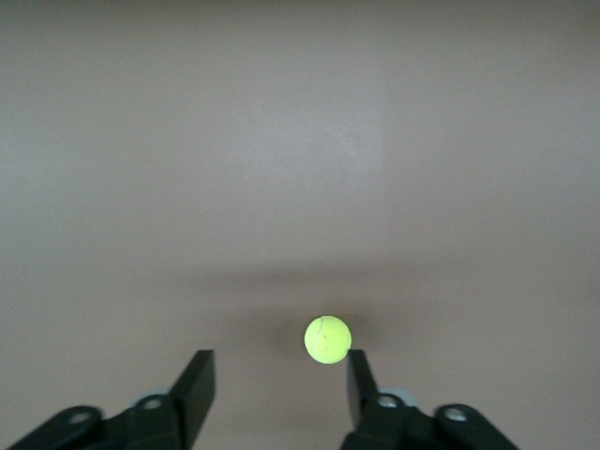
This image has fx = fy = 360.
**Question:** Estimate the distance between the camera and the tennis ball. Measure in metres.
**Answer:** Looks like 0.487 metres.

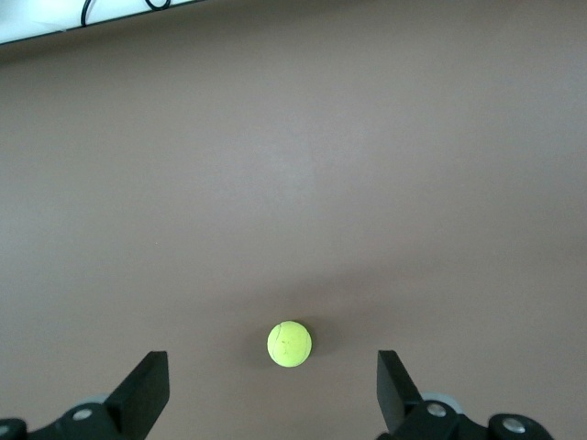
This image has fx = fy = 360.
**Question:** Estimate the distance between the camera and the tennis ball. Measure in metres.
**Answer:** Looks like 0.505 metres.

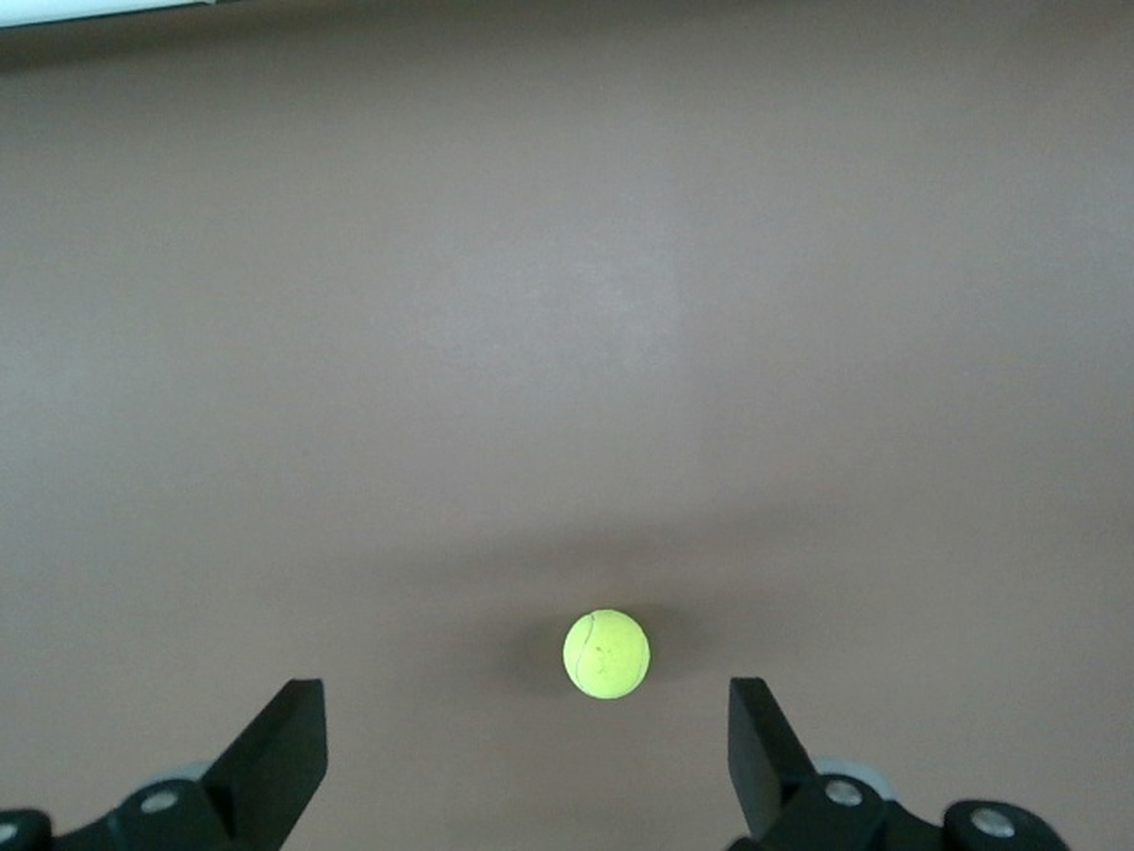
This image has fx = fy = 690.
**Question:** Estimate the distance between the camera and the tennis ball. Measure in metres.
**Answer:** Looks like 0.502 metres.

